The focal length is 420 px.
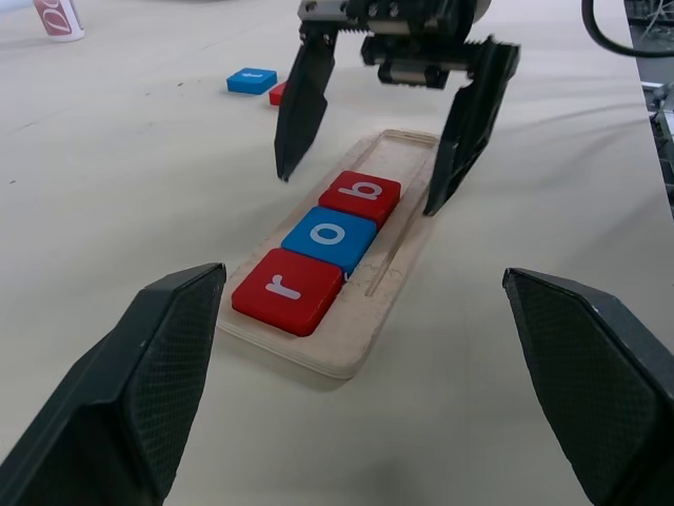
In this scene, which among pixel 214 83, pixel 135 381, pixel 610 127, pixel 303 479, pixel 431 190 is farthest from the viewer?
pixel 214 83

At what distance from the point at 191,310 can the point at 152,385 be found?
0.061 feet

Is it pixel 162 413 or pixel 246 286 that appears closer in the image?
pixel 162 413

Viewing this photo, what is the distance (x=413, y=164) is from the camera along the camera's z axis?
0.21 metres

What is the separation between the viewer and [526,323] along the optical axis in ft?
0.31

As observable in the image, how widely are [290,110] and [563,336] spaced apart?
6.32 inches

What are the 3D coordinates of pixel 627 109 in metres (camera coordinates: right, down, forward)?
(0.196, -0.099, 0.276)

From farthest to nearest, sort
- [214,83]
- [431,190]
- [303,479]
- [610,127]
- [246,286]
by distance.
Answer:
[214,83] > [610,127] > [431,190] > [246,286] > [303,479]

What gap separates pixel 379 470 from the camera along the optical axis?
0.11m

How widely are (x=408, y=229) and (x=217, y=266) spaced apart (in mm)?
93

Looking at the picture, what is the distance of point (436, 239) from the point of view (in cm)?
17.8

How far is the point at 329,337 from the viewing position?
13.1 centimetres

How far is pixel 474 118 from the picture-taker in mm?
164

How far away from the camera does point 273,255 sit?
15.4cm

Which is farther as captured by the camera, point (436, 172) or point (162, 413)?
point (436, 172)

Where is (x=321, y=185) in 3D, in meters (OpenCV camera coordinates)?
(-0.007, -0.034, 0.201)

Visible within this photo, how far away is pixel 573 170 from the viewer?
0.717ft

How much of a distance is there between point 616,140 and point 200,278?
26.1cm

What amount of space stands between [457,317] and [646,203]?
0.13 m

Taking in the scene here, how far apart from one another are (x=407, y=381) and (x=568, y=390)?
0.06 meters

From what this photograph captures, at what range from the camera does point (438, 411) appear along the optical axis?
0.12 metres

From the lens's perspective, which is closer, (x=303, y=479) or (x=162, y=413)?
(x=162, y=413)

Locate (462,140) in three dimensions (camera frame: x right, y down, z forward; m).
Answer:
(0.050, -0.046, 0.166)
